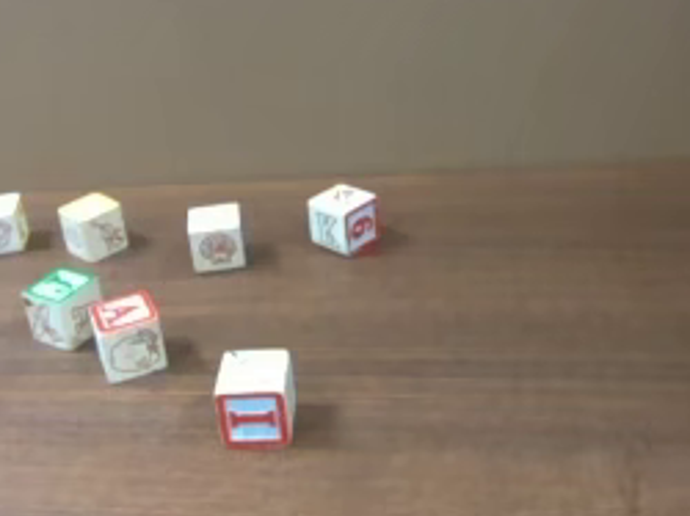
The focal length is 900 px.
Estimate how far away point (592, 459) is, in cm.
35.6
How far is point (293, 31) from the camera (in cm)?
59.4
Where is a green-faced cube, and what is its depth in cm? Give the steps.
Position in the image: (62, 293)
Endpoints: (50, 343), (69, 268)
Size in pixels = sqrt((69 - 50)^2 + (343 - 268)^2) = 77 px
True size: about 4.0 cm
Distance from the camera = focal length * true size / size in pixels = 900 * 4.0 / 77 = 46.8 cm
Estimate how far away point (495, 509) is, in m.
0.338
